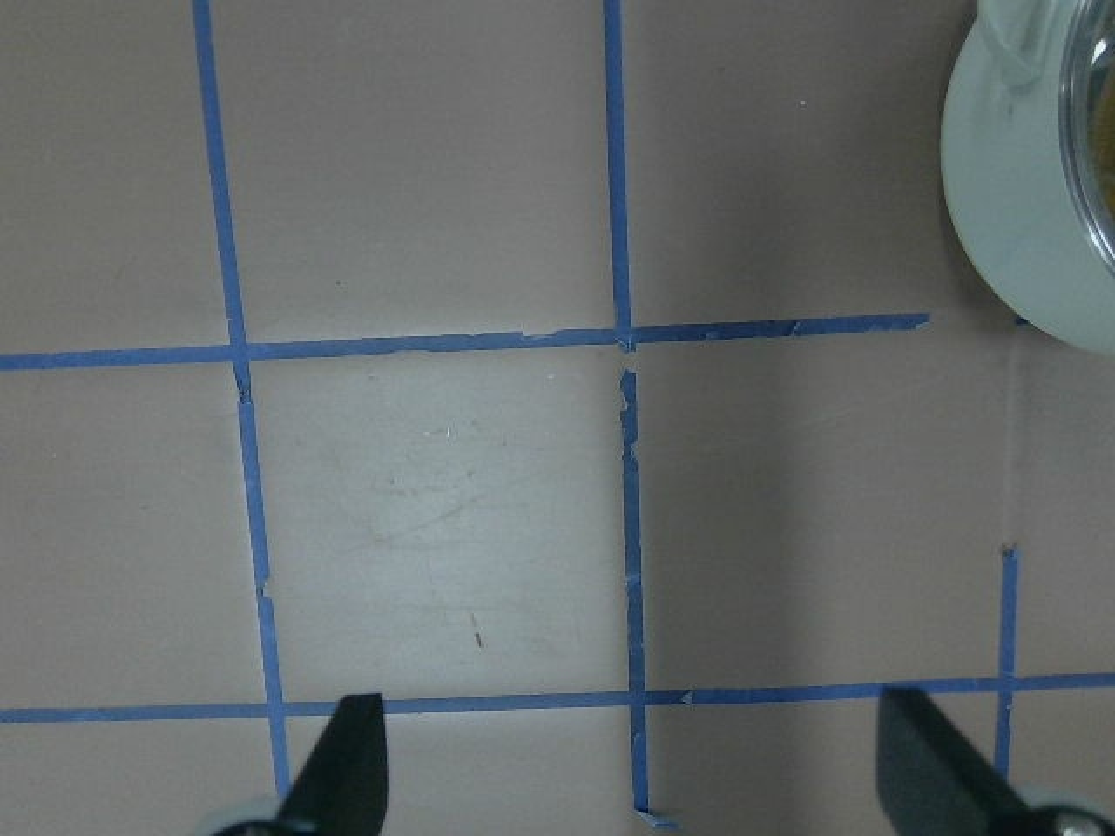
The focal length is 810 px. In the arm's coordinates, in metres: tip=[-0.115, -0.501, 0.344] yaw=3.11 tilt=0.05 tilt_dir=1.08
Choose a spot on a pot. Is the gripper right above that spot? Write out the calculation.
Pot: at (1011, 194)
Spot straight below the gripper: (594, 428)
Offset right in the picture ≈ 0.205 m
Offset up in the picture ≈ 0.132 m
Picture right, in the arm's axes = (cos(yaw), sin(yaw)) = (cos(3.11), sin(3.11)) = (-1.000, 0.032)
Picture up, in the arm's axes = (-sin(yaw), cos(yaw)) = (-0.032, -1.000)
Move = offset right * picture right + offset up * picture up = 0.205 * (-1.000, 0.032) + 0.132 * (-0.032, -1.000) = (-0.209, -0.125) m
New position = tip + move = (-0.115, -0.501) + (-0.209, -0.125) = (-0.324, -0.626) m
Length of the move = sqrt((-0.209)^2 + (-0.125)^2) = 0.244 m
Lined up (within 0.02 m)? 0.244 >= 0.02, so no
